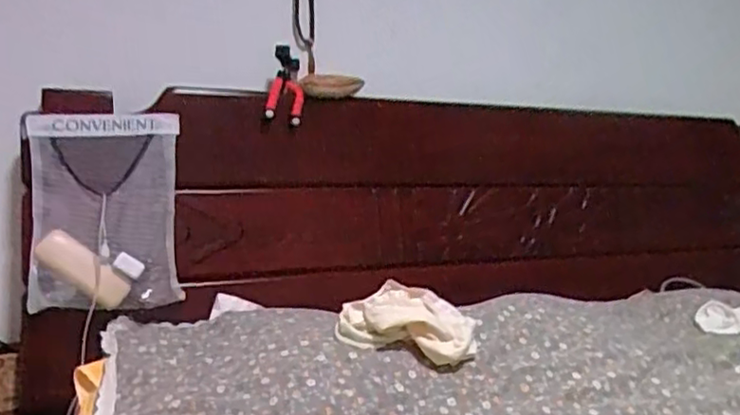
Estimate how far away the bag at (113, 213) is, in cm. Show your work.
Opposite edges: (103, 114), (103, 309)
Actual size ≈ 35.0 cm
Apparent size = 309 - 114 = 195 px
Focal length ≈ 640 px
Distance from the camera = focal length * actual size / apparent size = 640 * 35.0 / 195 = 114.9 cm
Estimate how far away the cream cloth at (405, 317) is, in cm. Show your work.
Opposite edges: (338, 316), (477, 347)
Actual size ≈ 20.1 cm
Apparent size = sqrt((477 - 338)^2 + (347 - 316)^2) = 142 px
Distance from the camera = focal length * actual size / apparent size = 640 * 20.1 / 142 = 90.6 cm
